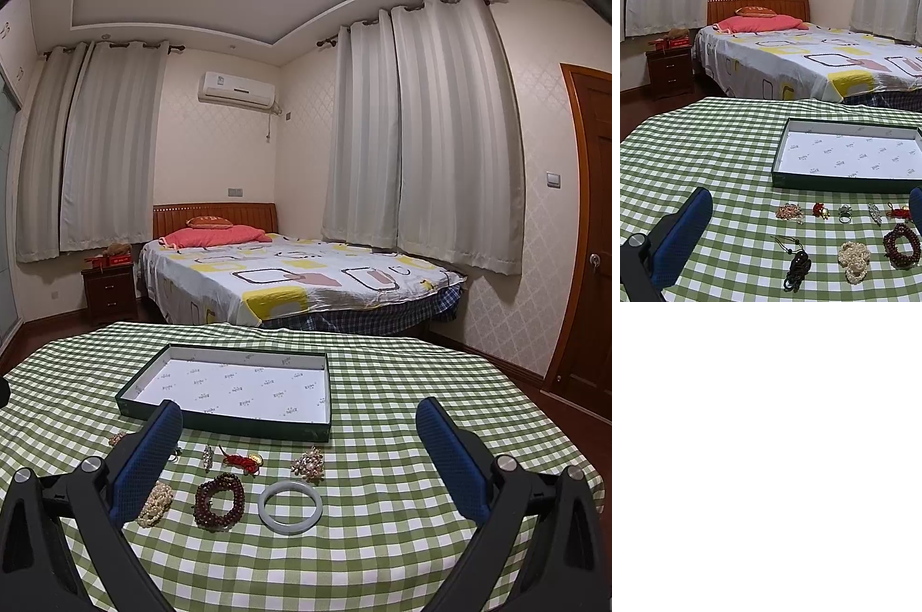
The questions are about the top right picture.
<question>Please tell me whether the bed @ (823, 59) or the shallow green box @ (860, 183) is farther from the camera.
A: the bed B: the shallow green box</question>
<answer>A: the bed</answer>
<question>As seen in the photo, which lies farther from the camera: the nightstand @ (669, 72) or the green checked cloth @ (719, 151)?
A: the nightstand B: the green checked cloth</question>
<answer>A: the nightstand</answer>
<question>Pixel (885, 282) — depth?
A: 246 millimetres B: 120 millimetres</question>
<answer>A: 246 millimetres</answer>
